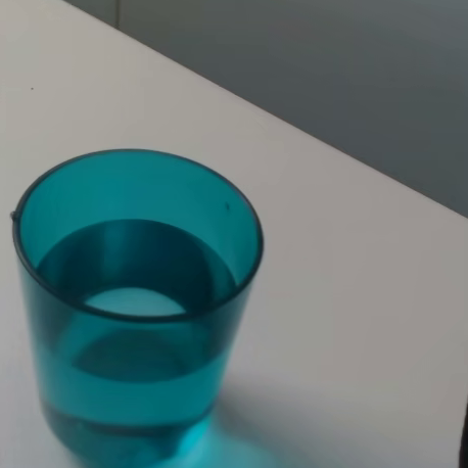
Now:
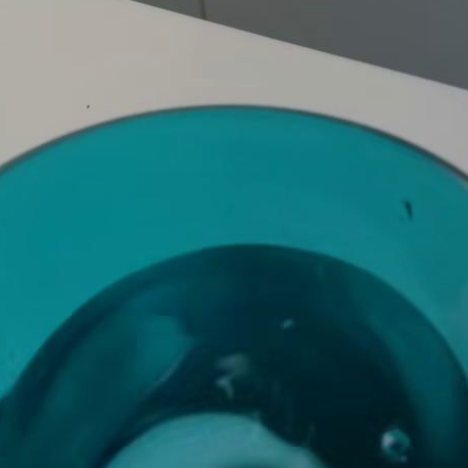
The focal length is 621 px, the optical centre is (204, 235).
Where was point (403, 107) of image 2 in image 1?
[257, 135]
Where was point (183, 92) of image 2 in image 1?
[107, 94]
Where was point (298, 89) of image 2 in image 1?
[190, 108]
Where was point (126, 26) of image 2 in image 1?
[64, 29]
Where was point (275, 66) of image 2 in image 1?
[176, 88]
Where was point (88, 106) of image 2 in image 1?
[33, 91]
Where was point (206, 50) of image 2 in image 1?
[127, 64]
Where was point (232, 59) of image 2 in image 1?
[145, 75]
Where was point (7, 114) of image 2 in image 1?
out of view
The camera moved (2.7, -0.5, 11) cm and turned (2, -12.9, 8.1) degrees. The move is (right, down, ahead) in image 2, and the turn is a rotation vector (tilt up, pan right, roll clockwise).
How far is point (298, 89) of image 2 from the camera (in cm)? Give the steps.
Match in image 1: (190, 108)
Lens distortion: small
With the camera's turn undone = (190, 108) rotated by (-2, 12.9, -8.1) degrees = (314, 122)
Shift in y = 122 − 89 = 33 px
Pixels from centre = 122 − 235 = -113 px
Depth = (focal length × move down − pixels from centre × move ahead) / shift = (621 × (-0.5) − (-113) × 11) / 33 = (-310.5 − (-1243)) / 33 = 932.5 / 33 = 28.3 cm
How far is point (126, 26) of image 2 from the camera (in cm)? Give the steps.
Match in image 1: (64, 29)
Lens distortion: small
With the camera's turn undone = (64, 29) rotated by (-2, 12.9, -8.1) degrees = (182, 70)
Shift in x = 182 − 126 = 56 px
Pixels from centre = 182 − 204 = -22 px
Depth = (focal length × move right − pixels from centre × move ahead) / shift = (621 × 2.7 − (-22) × 11) / 56 = (1676.7 − (-242)) / 56 = 1918.7 / 56 = 34.3 cm
